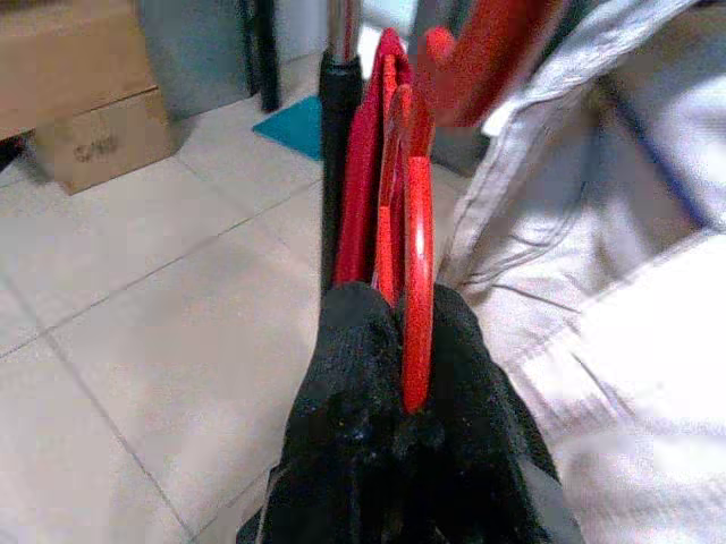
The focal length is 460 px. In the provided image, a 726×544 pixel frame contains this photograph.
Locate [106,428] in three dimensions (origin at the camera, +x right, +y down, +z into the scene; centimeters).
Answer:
(-46.0, 29.9, 81.2)

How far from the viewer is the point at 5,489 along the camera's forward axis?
29.44 inches

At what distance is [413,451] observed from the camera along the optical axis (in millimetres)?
57

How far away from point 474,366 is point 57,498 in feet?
3.06

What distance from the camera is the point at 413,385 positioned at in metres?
0.06

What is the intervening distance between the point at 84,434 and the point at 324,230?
2.335 feet

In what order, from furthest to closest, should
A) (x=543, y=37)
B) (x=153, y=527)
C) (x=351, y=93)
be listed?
(x=153, y=527), (x=351, y=93), (x=543, y=37)

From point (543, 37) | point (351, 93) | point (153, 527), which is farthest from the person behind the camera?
point (153, 527)

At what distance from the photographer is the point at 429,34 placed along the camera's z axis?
0.07m

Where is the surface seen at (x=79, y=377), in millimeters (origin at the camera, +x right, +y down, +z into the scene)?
(-537, 220, 862)

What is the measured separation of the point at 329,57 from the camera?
282mm

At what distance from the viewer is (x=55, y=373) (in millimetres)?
864

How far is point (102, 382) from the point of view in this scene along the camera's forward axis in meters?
0.86

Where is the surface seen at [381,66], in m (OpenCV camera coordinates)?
(0.007, -0.073, 0.168)

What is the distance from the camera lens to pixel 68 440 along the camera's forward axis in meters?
0.80

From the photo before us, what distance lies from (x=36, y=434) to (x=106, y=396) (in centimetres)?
12.0

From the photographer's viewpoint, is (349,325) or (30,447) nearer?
(349,325)

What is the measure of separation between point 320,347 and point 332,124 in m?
0.26

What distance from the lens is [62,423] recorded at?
2.670 ft

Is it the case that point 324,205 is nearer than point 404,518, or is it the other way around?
point 404,518

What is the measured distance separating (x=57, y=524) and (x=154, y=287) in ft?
1.50

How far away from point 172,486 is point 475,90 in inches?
34.59

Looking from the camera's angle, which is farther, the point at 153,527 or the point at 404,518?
the point at 153,527
